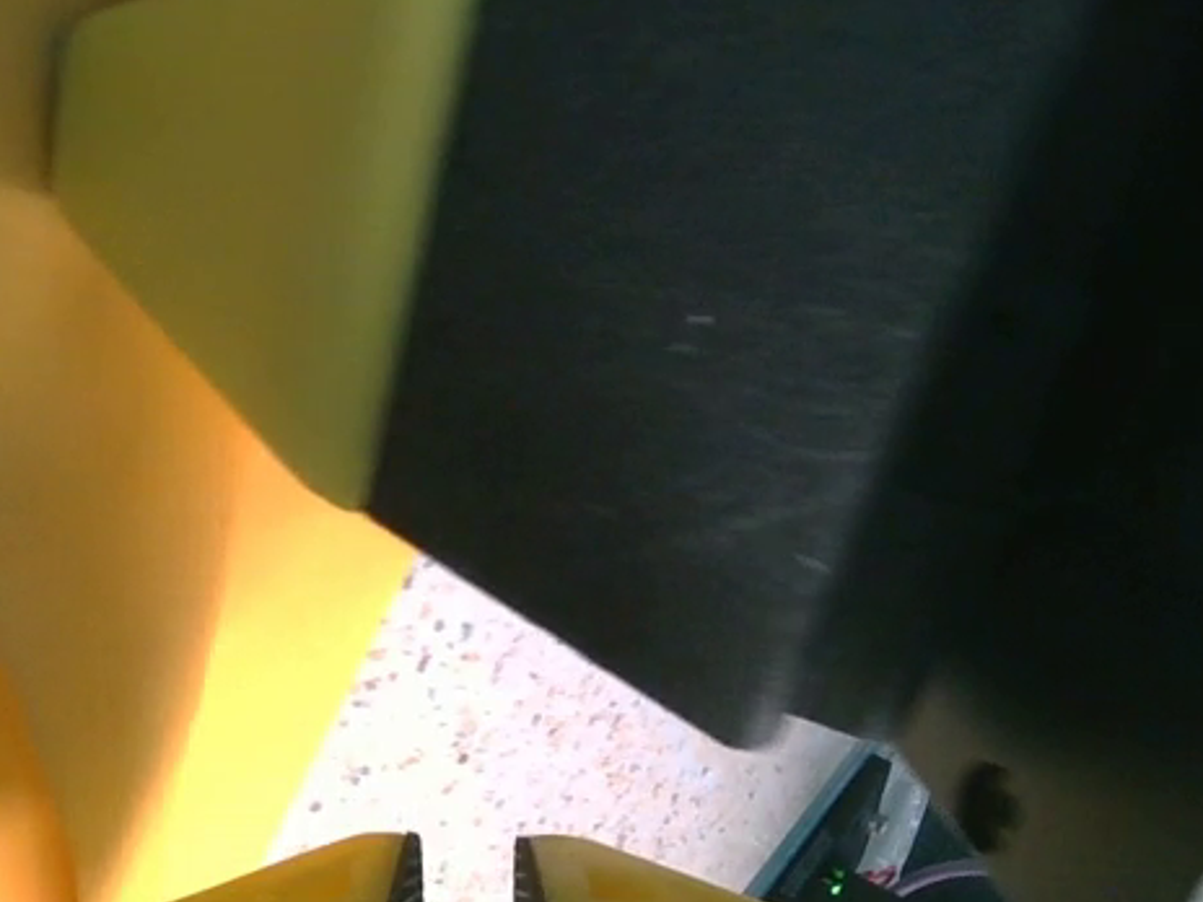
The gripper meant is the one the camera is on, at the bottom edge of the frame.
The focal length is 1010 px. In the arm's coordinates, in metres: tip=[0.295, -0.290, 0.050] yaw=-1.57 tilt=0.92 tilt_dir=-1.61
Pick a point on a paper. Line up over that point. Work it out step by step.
Paper: at (120, 594)
Going straight down, the gripper lands at: (197, 714)
Offset right in the picture ≈ -0.006 m
Offset up in the picture ≈ 0.020 m
Picture right, in the arm's axes = (cos(yaw), sin(yaw)) = (cos(-1.57), sin(-1.57)) = (0.001, -1.000)
Picture up, in the arm's axes = (-sin(yaw), cos(yaw)) = (1.000, 0.001)
Move = offset right × picture right + offset up × picture up = -0.006 × (0.001, -1.000) + 0.020 × (1.000, 0.001) = (0.020, 0.006) m
Target = tip + move = (0.295, -0.290) + (0.020, 0.006) = (0.315, -0.284) m
Length of the move = √(0.020² + 0.006²) = 0.021 m
Lined up already (within 0.02 m)? 0.021 ≥ 0.02, so no
